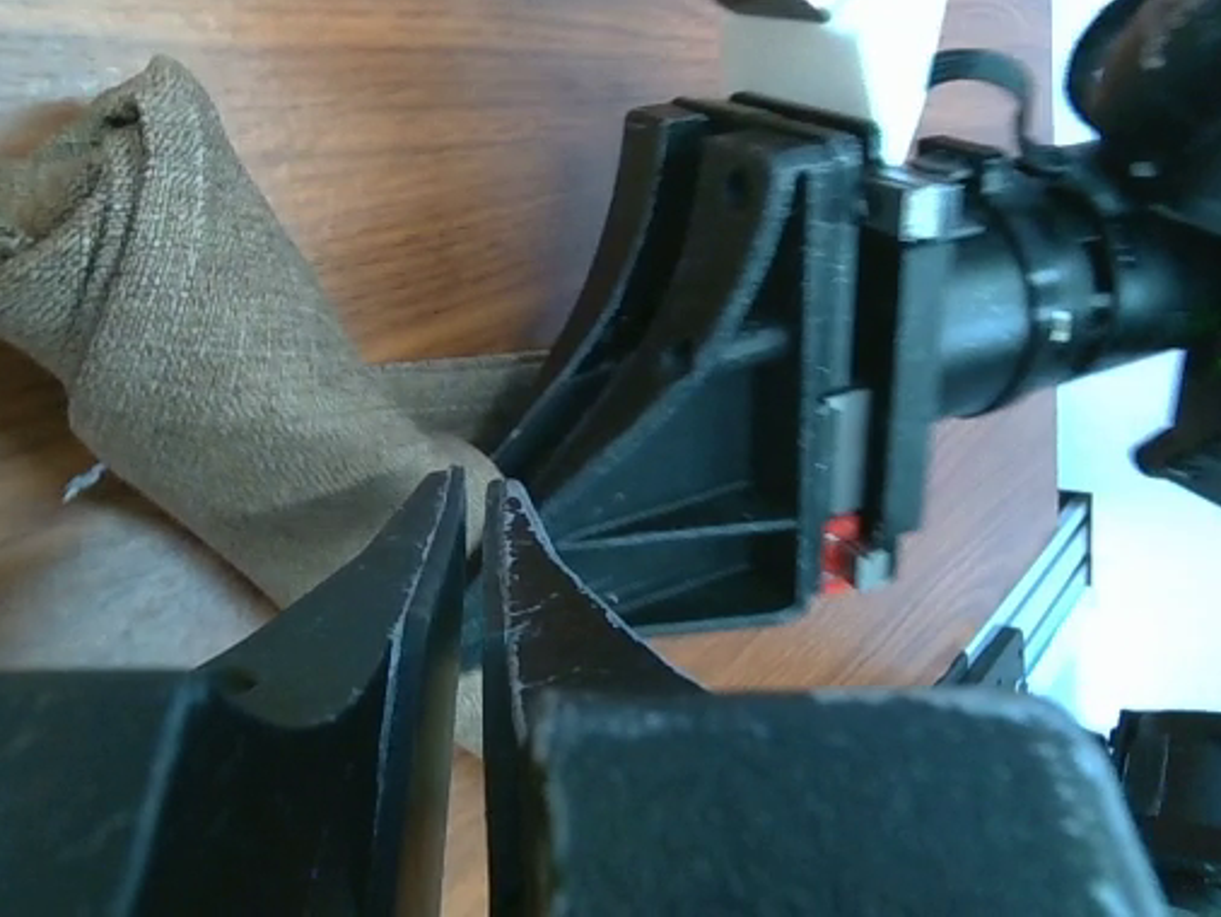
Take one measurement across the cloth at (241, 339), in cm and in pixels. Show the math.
Physical span ≈ 4.6 cm
Edge pixels: (126, 482), (306, 261)
Span in the image = sqrt((306 - 126)^2 + (482 - 261)^2) = 285 px
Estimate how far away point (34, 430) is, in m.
0.154
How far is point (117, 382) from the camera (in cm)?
13.5
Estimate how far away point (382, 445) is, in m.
0.168
